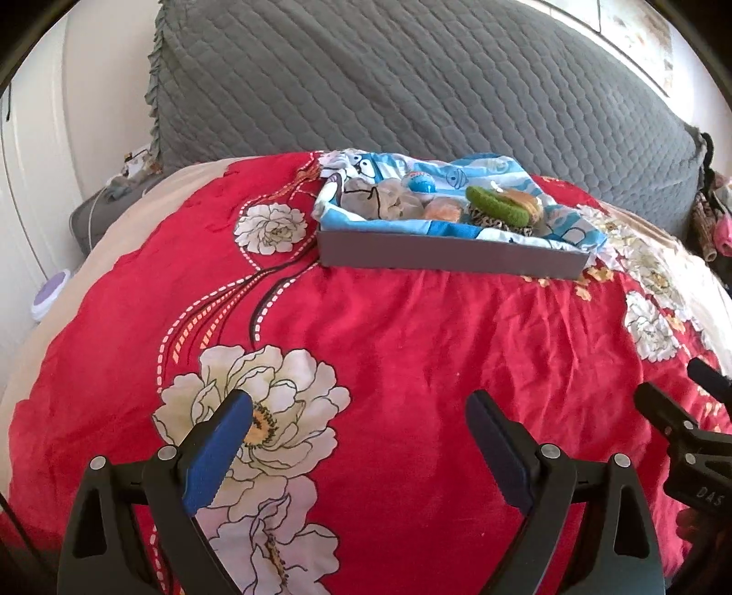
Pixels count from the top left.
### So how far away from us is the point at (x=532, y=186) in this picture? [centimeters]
The depth is 34 cm.

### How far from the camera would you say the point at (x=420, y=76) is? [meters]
The point at (x=420, y=76) sits about 0.47 m away.

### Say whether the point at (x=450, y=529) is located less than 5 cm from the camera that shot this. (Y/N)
N

